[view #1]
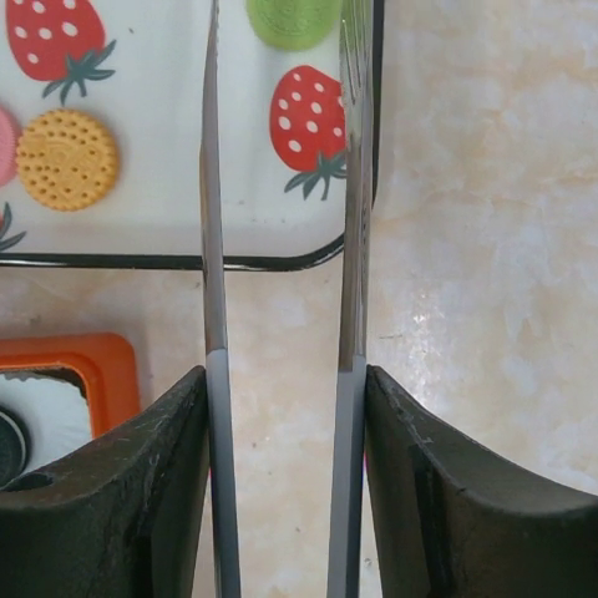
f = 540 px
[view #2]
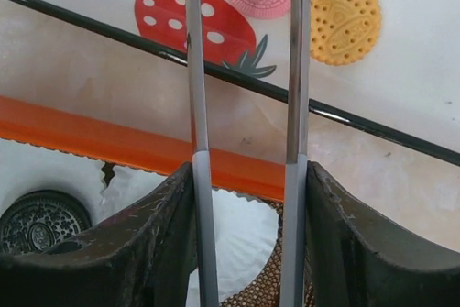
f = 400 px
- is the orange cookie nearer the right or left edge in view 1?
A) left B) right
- A
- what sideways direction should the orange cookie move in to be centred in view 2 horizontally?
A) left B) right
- A
